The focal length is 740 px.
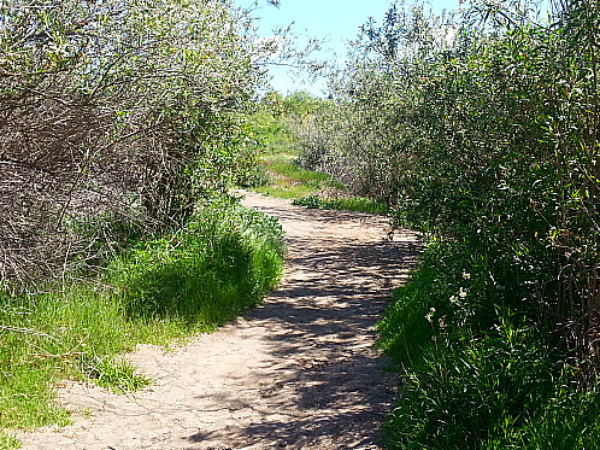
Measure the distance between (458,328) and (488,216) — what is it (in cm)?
98

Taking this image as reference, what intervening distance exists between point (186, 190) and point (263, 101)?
2.28 meters

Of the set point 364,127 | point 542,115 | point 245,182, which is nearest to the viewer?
point 542,115

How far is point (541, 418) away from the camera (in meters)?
4.47

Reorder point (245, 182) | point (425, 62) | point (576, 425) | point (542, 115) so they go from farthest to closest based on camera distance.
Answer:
point (245, 182), point (425, 62), point (542, 115), point (576, 425)

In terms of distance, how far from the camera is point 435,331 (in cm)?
685

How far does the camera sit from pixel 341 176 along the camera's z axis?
977 inches

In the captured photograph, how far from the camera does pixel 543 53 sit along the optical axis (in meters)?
5.07

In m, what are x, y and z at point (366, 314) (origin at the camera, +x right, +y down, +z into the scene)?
(0.88, 1.17, 9.66)

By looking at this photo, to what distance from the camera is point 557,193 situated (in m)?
5.11

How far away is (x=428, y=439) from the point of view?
4.80 m

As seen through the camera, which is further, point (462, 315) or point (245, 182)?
point (245, 182)

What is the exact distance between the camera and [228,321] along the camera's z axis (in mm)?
9028

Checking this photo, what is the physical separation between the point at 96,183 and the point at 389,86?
6.33 meters

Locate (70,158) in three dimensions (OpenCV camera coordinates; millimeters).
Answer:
(-2114, -614, 6963)

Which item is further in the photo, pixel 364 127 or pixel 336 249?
pixel 364 127

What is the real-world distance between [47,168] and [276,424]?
3.10 metres

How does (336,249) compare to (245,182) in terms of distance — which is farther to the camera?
(336,249)

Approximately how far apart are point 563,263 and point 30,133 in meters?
4.51

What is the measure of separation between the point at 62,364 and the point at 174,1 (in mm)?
3607

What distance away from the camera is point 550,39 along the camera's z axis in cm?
512

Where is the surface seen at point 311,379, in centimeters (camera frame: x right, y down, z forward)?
(11, 143, 687)

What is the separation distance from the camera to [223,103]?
10.1 metres
